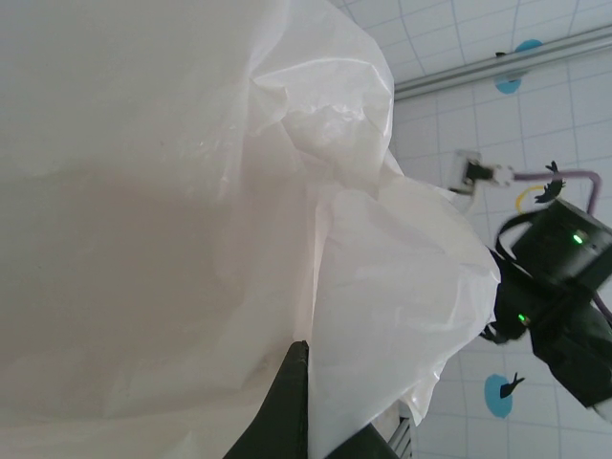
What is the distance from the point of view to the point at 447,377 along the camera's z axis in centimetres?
78.2

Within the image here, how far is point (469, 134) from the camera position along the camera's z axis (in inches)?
31.39

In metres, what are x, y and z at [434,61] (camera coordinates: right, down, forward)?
(0.267, -0.349, 0.766)

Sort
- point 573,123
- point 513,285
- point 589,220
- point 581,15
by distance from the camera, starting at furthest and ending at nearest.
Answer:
point 573,123, point 581,15, point 513,285, point 589,220

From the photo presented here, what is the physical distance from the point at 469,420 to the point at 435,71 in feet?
2.41

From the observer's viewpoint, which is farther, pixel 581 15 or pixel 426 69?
pixel 426 69

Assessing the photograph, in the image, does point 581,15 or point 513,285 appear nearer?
point 513,285

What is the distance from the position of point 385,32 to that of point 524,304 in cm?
53.7

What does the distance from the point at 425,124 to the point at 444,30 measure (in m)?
0.22

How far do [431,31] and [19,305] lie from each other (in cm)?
72.3

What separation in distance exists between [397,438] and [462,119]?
0.67 metres

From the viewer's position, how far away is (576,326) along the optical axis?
0.31m

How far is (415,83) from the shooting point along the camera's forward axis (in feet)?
2.73

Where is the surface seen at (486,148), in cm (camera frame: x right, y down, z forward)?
(38.0, -17.3, 78.1)

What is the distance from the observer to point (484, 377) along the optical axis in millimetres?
751

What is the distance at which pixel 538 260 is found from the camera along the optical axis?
31.5 cm

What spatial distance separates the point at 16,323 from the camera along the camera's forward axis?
0.590 ft

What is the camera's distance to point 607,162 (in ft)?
2.26

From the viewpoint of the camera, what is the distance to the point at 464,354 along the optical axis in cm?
77.0

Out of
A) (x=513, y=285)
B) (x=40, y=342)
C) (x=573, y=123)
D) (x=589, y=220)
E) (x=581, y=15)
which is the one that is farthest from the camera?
(x=573, y=123)

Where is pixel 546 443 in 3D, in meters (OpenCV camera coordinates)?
(0.458, 0.401, 0.702)

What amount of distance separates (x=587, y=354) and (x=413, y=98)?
683 mm

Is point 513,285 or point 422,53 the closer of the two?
point 513,285
